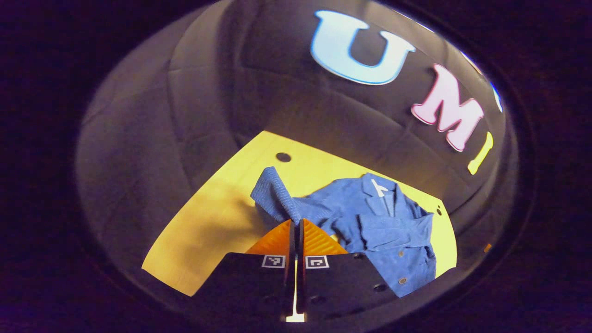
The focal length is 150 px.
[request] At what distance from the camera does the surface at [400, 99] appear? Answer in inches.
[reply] 12.2 inches
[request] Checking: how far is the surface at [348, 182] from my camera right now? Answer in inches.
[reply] 16.7 inches
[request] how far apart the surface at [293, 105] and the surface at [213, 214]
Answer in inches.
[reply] 16.5 inches
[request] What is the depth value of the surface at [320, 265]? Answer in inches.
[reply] 2.5 inches
